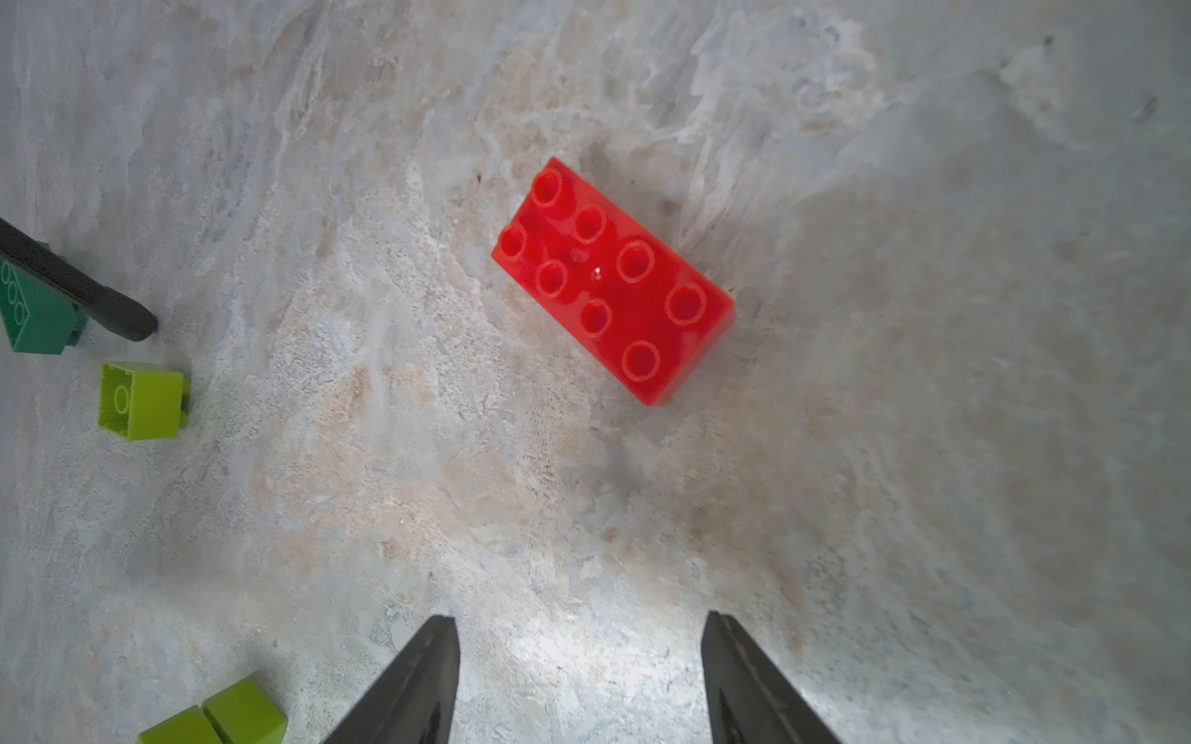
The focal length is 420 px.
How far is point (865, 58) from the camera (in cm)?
10.4
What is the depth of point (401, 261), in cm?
16.2
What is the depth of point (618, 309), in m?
0.109
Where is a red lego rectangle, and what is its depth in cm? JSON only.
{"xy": [611, 279], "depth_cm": 11.0}
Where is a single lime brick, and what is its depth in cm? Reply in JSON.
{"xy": [142, 400], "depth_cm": 20.2}
